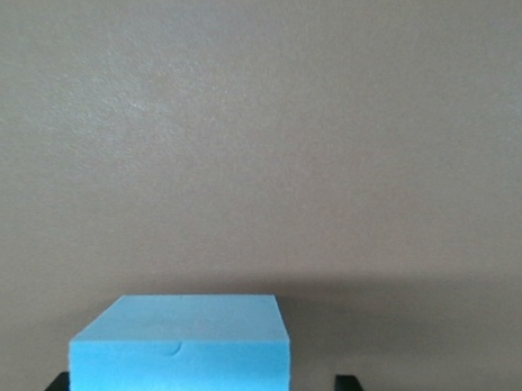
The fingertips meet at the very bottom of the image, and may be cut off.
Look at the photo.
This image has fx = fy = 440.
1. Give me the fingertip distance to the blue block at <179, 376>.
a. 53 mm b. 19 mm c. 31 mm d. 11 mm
a. 53 mm
